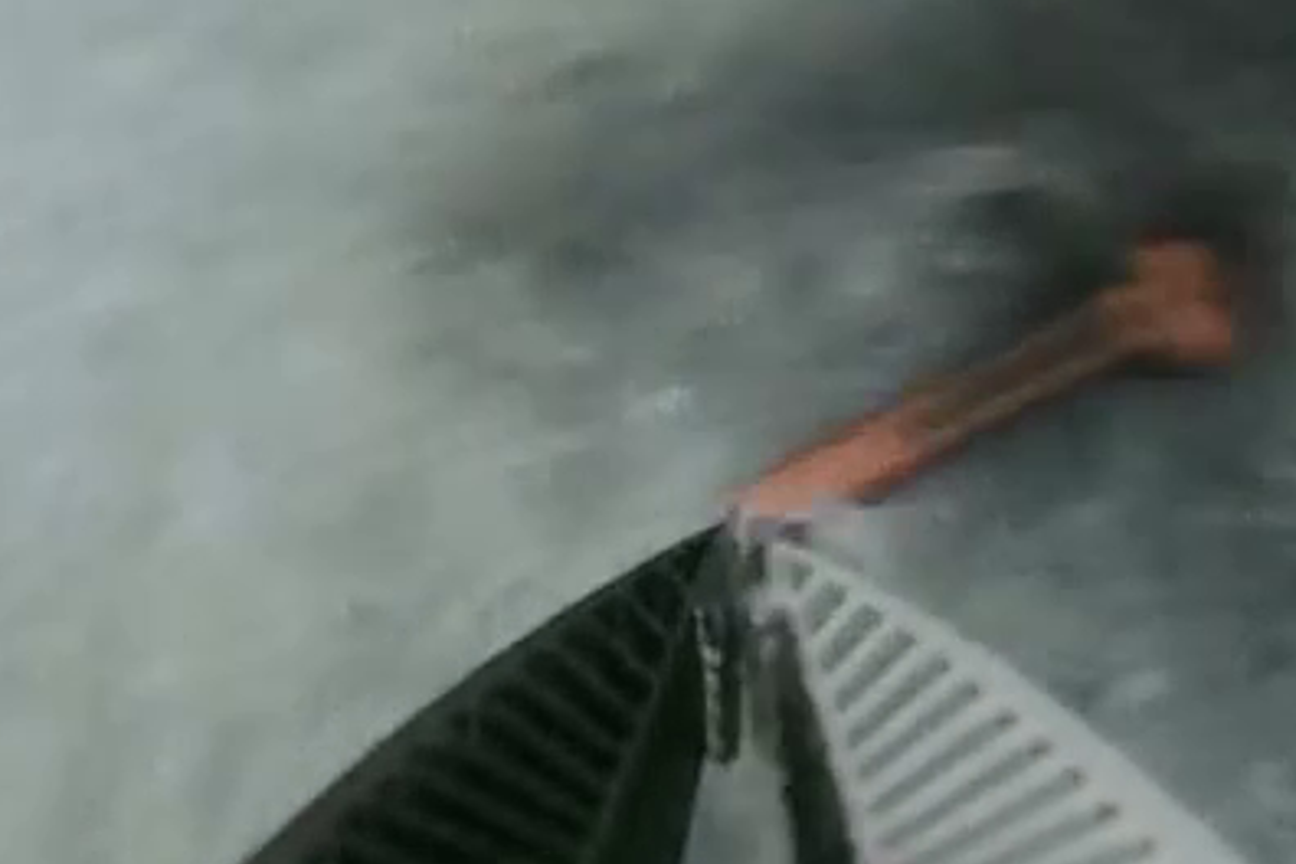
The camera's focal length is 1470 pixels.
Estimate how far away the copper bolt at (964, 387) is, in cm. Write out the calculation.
Real size ~ 6.6 cm
Endpoints: (782, 458), (1227, 285)
Apparent size = sqrt((1227 - 782)**2 + (458 - 285)**2) = 477 px
Distance = focal length * real size / apparent size = 1470 * 6.6 / 477 = 20.3 cm
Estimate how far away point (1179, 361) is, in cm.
18.6
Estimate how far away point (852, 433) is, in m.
0.205
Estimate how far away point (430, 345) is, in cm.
24.7
